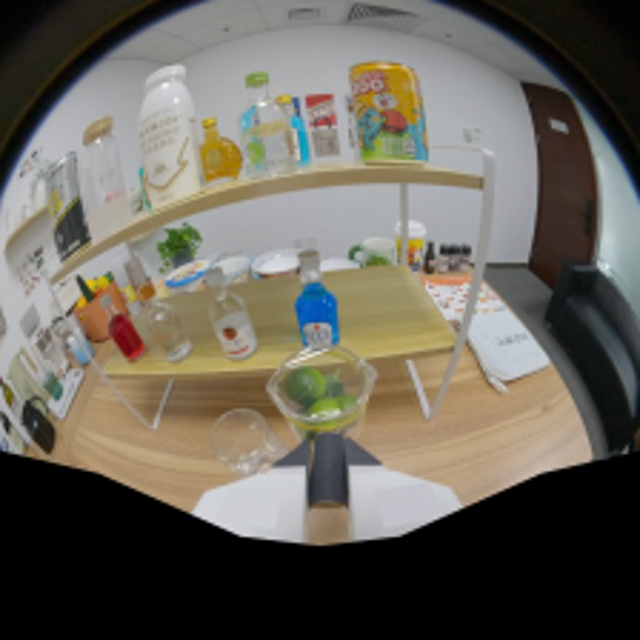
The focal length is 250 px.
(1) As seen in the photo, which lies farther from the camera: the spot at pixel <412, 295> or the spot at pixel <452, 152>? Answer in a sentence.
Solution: I'd go with the spot at pixel <452, 152>.
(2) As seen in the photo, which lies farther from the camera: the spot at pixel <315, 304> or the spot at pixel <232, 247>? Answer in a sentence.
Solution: I'd go with the spot at pixel <232, 247>.
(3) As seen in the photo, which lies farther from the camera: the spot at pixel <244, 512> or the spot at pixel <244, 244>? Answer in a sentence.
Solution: I'd go with the spot at pixel <244, 244>.
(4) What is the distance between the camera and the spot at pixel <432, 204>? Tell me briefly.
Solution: Somewhere near 5.9 feet.
